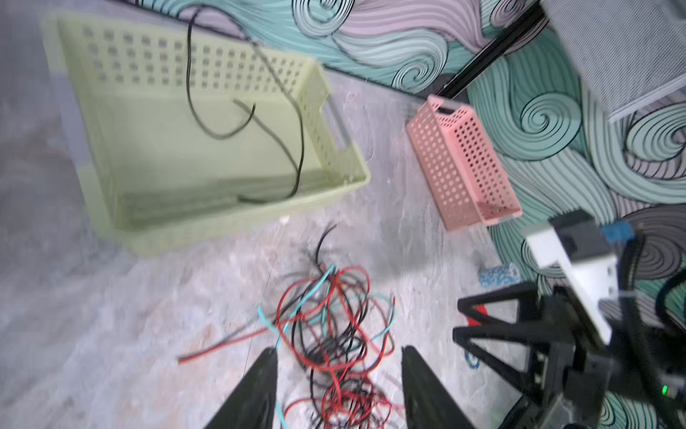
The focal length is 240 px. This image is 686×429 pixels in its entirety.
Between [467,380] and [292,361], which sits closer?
[292,361]

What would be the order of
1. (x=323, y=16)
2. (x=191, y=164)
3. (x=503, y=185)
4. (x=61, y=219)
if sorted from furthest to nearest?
1. (x=503, y=185)
2. (x=323, y=16)
3. (x=191, y=164)
4. (x=61, y=219)

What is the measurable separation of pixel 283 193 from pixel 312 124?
132mm

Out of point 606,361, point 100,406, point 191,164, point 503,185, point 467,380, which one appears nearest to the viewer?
point 606,361

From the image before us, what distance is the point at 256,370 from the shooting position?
8.0 cm

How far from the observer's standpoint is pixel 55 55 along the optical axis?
200 mm

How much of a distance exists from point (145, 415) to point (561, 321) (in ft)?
1.211

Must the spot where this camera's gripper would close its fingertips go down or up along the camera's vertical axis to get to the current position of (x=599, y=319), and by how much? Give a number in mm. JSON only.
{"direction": "down", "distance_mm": 21}

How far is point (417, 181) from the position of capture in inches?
21.47

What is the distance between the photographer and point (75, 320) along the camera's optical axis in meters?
0.210

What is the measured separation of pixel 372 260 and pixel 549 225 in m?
0.241

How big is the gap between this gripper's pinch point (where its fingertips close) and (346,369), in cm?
25.3

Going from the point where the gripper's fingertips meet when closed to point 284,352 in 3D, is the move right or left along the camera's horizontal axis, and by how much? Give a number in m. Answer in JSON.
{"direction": "left", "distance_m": 0.064}

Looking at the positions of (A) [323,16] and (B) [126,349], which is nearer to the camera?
(B) [126,349]

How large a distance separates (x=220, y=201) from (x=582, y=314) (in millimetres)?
385

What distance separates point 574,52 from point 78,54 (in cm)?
76.8

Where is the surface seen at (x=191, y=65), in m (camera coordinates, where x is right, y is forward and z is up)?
(-0.182, 0.298, 0.179)

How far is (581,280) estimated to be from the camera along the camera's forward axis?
0.617 feet

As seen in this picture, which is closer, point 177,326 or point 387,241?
point 177,326

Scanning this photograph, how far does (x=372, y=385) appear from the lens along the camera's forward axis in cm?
32.4

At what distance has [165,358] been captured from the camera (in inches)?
9.11

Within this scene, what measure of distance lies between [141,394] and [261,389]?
22.9 cm

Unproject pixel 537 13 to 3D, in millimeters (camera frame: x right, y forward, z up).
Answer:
(464, 557, 448)

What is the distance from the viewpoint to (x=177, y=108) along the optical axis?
316 millimetres

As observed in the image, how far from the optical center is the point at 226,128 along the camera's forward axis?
342mm

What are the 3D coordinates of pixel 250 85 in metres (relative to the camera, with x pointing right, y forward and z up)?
(-0.131, 0.361, 0.188)

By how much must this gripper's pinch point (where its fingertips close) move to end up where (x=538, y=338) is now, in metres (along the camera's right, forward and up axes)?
(0.164, 0.100, -0.040)
